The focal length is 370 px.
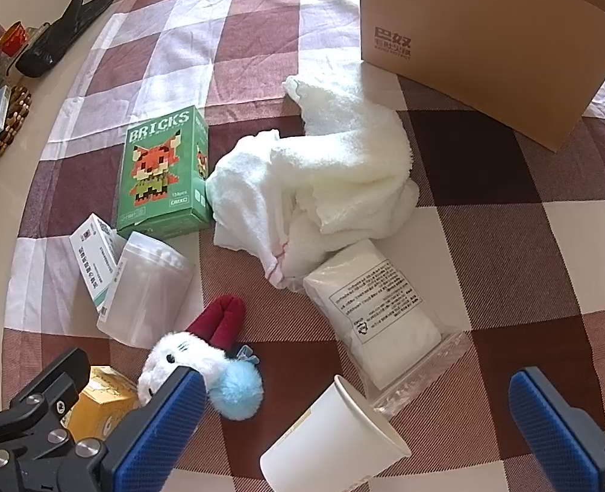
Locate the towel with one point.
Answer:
[327,180]

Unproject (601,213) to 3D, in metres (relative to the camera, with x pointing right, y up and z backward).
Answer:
(0.223, 0.027, -0.213)

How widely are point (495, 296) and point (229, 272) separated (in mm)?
172

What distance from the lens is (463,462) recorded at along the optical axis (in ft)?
0.585

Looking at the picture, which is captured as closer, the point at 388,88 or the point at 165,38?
the point at 388,88

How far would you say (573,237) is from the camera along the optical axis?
212 mm

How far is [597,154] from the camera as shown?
229 millimetres

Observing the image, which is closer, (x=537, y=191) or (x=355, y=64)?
(x=537, y=191)

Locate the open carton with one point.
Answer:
(490, 29)

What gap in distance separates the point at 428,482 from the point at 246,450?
113 mm

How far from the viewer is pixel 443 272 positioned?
0.730 feet

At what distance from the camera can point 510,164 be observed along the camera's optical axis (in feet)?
0.784

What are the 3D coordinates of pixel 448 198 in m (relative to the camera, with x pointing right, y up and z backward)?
(0.099, 0.033, -0.238)

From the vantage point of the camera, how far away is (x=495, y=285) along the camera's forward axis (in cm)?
21.2

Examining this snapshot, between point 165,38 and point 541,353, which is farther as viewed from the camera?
point 165,38

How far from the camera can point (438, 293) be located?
218mm

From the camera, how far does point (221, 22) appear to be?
0.340 meters

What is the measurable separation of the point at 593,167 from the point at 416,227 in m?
0.166

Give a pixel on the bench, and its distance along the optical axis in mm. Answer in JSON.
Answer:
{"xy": [574, 228], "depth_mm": 214}

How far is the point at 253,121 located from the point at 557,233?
24.1cm

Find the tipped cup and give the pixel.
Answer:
(330, 451)
